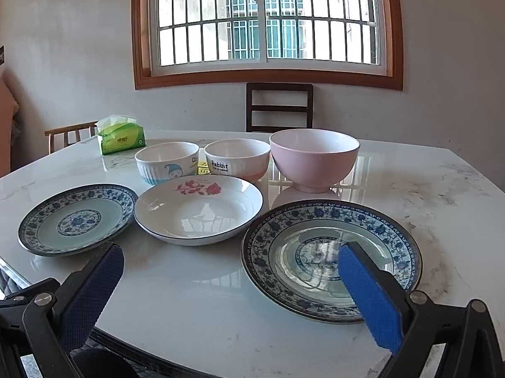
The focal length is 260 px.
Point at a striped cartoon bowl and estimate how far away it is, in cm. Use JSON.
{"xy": [168, 162], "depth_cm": 38.1}
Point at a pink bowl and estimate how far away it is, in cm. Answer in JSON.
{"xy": [314, 160], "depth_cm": 33.6}
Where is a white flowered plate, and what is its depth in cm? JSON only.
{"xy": [199, 209], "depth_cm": 35.9}
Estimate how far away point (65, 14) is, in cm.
131.6
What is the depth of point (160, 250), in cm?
27.7
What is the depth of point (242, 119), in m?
1.332
